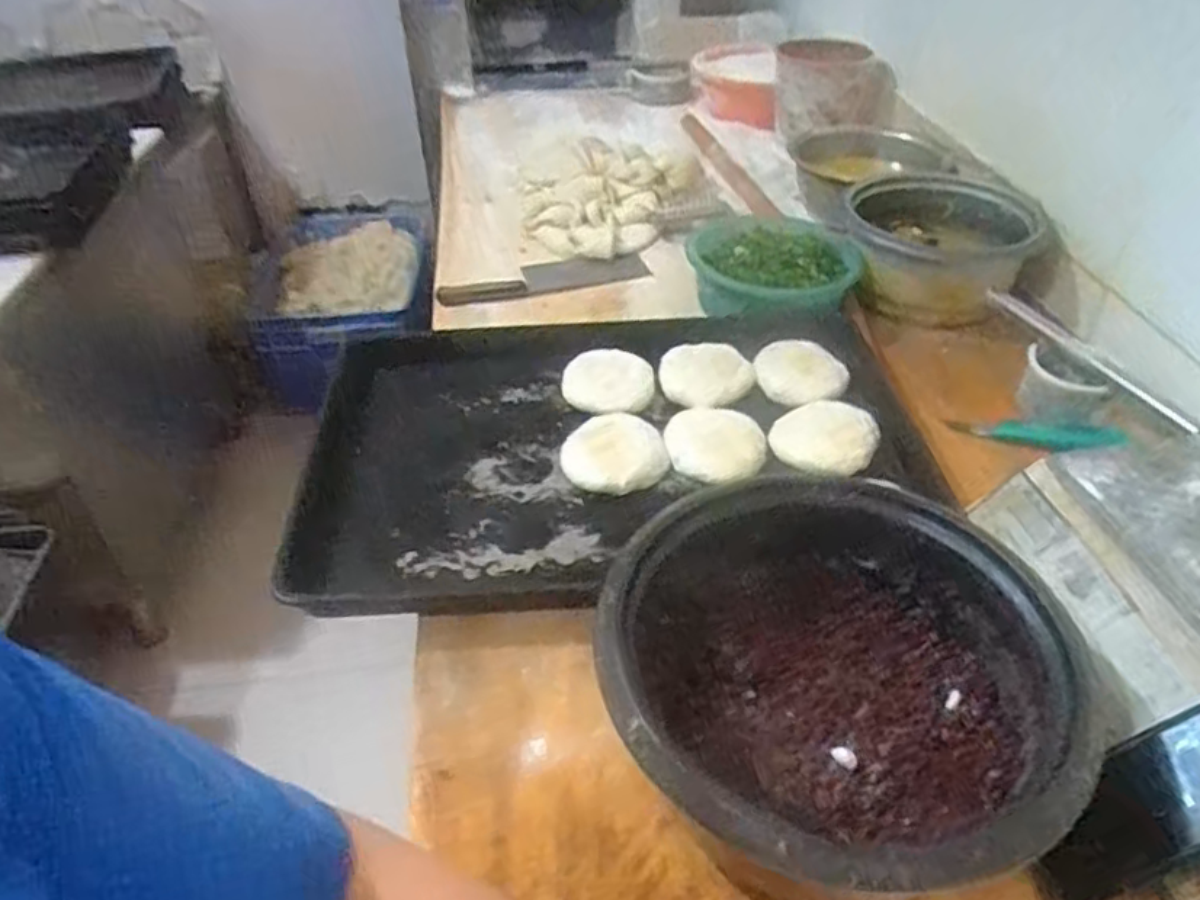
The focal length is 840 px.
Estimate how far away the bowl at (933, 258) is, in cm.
105.2
